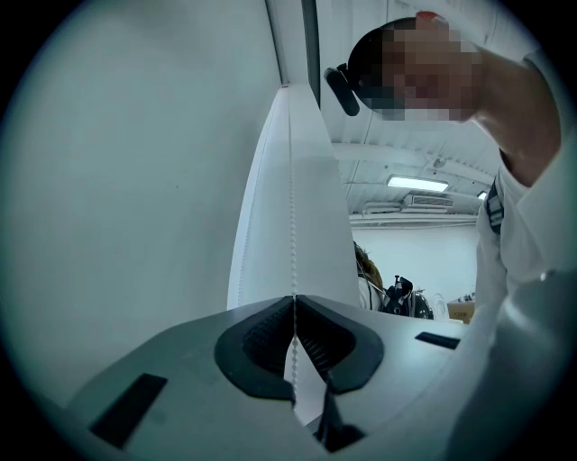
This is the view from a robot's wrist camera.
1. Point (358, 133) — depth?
around 120.8 centimetres
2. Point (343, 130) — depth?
around 119.6 centimetres
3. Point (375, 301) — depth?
around 49.3 centimetres
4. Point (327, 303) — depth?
around 8.6 centimetres
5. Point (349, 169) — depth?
around 171.9 centimetres
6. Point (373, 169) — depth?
around 165.0 centimetres
